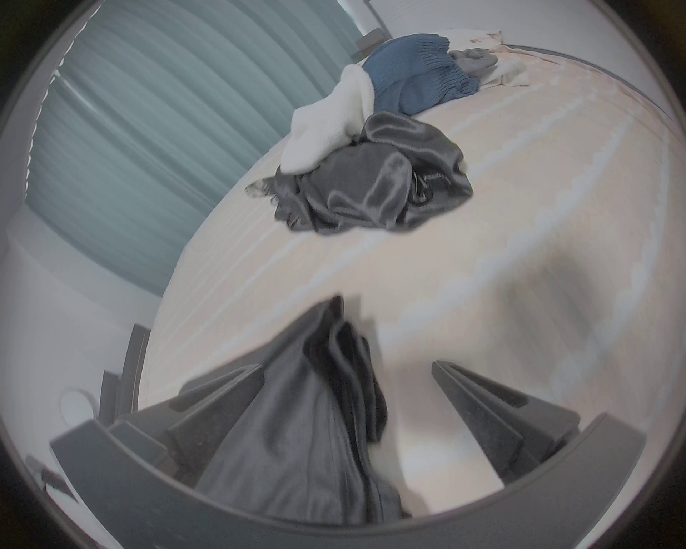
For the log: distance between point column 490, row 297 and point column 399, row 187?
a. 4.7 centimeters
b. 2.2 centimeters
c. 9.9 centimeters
c
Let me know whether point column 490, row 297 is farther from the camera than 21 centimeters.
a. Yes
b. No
b
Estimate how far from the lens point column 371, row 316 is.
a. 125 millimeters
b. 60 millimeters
a
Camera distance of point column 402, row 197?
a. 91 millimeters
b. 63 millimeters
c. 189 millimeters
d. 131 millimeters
d
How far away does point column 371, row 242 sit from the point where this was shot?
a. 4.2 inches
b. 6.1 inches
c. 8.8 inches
b
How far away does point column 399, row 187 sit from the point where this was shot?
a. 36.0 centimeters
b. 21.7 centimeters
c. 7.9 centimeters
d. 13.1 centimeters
d
